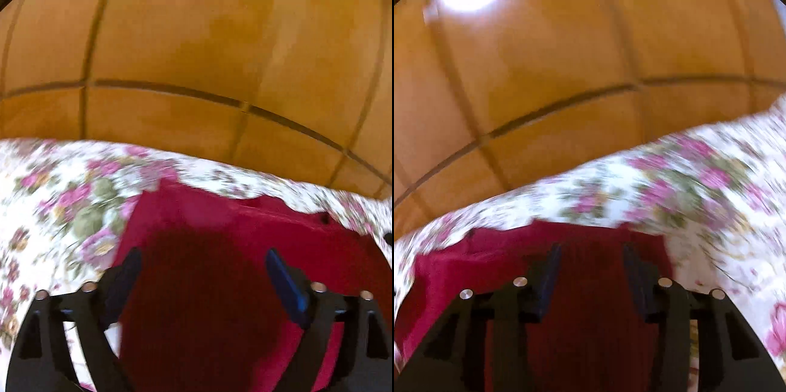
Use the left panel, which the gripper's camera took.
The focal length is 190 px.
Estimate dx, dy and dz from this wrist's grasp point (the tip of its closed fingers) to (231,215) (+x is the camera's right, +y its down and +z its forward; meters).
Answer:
(0.038, -0.015, 0.095)

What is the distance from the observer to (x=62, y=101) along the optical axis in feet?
1.147

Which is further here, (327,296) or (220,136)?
(220,136)

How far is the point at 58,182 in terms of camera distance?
246mm

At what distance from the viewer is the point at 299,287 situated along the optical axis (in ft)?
0.228

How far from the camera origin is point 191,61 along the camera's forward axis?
331mm

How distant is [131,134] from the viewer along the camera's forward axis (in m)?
0.429

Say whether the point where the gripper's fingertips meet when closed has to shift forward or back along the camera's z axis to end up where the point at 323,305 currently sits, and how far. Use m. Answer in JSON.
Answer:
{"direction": "back", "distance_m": 0.074}

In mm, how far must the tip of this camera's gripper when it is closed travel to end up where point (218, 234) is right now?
79

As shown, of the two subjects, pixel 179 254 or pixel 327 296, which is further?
pixel 179 254

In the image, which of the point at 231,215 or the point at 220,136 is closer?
the point at 231,215

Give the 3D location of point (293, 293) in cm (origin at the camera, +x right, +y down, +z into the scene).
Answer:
(4.5, 4.5, 6.9)

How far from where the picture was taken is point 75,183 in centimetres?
25.5

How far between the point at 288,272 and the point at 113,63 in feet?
1.573

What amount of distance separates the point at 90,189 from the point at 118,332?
0.206 metres

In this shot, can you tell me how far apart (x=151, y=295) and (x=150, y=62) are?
0.428 m

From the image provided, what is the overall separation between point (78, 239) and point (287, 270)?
0.725ft

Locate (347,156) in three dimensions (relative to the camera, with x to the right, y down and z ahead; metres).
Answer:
(0.510, -0.140, 0.467)

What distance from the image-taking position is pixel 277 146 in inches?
18.04

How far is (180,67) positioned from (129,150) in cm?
21.7

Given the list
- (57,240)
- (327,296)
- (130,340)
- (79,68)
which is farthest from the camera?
(79,68)

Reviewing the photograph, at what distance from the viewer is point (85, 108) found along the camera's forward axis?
37.5 cm

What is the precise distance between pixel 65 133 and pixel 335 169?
0.846 m

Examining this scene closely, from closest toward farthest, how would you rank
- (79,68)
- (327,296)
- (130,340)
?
(327,296)
(130,340)
(79,68)

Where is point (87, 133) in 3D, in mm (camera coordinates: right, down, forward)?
(-292, -169, 416)

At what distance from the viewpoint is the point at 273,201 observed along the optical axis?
29.7 centimetres

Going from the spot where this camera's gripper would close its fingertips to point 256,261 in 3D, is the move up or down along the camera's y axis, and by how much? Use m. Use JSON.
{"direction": "down", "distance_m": 0.034}
